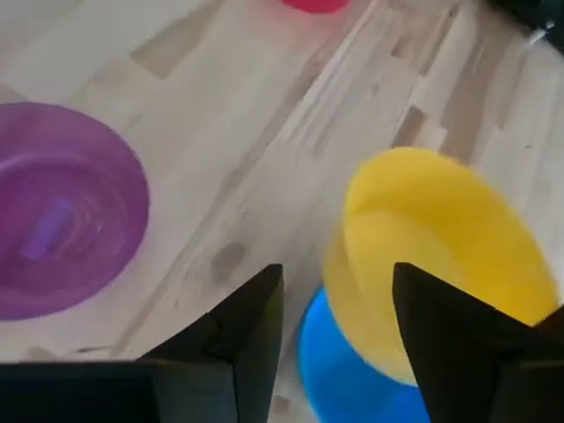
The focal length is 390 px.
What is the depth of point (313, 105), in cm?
33.2
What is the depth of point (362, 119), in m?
0.346
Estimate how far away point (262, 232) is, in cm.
28.5
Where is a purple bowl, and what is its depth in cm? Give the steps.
Position in the image: (38, 194)
Opposite edges: (37, 103), (37, 315)
Size in the image = 315 - 103 = 212 px
Real size ≈ 12.2 cm
Depth = focal length · real size / size in the image = 390 · 12.2 / 212 = 22.4 cm
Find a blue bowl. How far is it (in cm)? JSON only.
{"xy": [354, 394], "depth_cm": 26.9}
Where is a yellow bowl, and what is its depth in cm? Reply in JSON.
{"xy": [427, 217], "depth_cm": 21.5}
